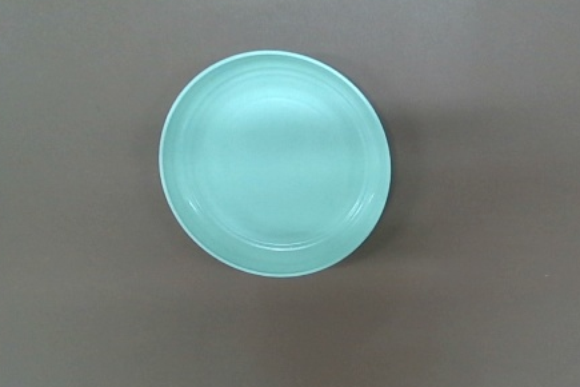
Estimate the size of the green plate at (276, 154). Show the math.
Physical size ~ 19.6 cm
Edges: (160, 163), (390, 163)
Size in pixels = 390 - 160 = 230 px
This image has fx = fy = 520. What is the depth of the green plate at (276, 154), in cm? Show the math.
Depth = focal length * physical size / size in pixels = 520 * 19.6 / 230 = 44.3 cm
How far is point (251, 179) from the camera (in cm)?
46.4
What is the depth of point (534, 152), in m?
0.458
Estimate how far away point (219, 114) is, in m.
0.444
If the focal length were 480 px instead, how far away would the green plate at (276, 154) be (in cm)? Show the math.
Depth = focal length * physical size / size in pixels = 480 * 19.6 / 230 = 40.9 cm
